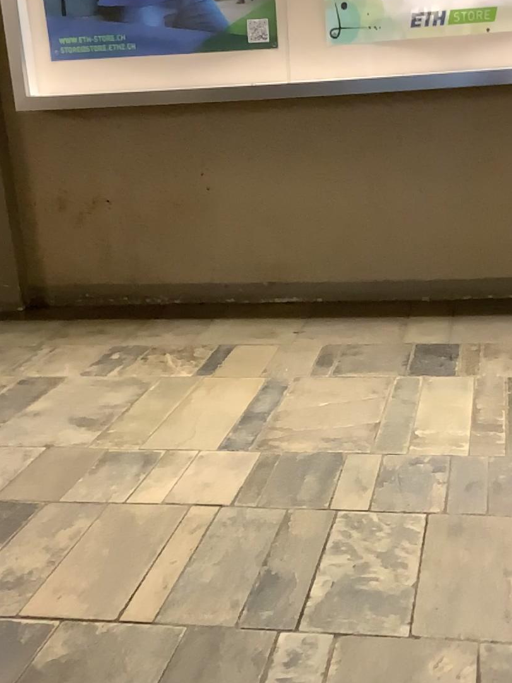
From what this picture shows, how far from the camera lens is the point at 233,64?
3566 millimetres

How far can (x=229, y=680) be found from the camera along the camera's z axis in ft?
4.86

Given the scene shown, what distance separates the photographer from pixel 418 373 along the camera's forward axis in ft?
9.45

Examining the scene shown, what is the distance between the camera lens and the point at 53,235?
13.0 ft

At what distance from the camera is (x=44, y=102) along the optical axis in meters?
3.76

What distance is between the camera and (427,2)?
338cm

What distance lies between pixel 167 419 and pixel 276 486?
0.54 metres

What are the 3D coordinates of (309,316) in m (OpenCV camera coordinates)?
(0.20, -0.09, 3.69)

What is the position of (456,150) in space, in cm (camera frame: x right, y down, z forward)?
(70, -66, 354)

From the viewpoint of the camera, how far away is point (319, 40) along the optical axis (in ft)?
11.5

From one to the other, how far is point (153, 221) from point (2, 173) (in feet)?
2.00

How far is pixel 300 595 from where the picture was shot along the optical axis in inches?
67.5

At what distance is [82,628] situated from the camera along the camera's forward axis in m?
1.66

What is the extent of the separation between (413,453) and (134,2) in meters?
2.08

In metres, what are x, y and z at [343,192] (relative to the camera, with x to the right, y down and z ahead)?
(0.31, -0.54, 3.67)

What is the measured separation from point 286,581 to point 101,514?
498 mm
